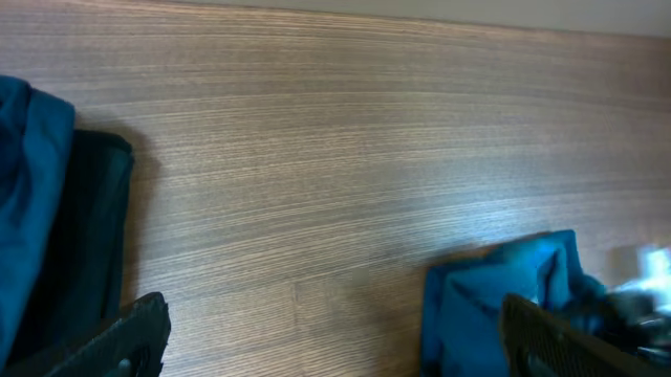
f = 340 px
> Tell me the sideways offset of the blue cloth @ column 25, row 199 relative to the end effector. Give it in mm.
left: 178
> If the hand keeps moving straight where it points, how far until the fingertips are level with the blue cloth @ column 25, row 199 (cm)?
10.0
